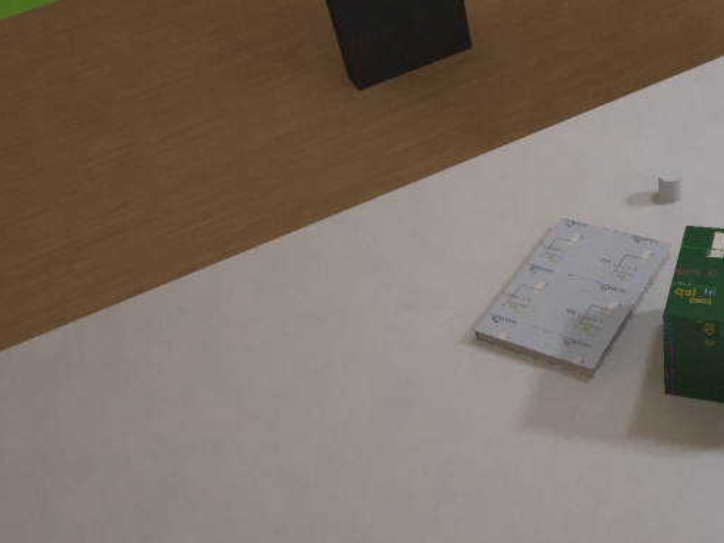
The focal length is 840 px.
the book at [574, 296] camera range: 31.2 inches.
pixel [719, 76] camera range: 40.9 inches.
pixel [576, 305] camera range: 30.8 inches.
pixel [719, 366] camera range: 25.4 inches.
pixel [416, 455] camera range: 28.2 inches.
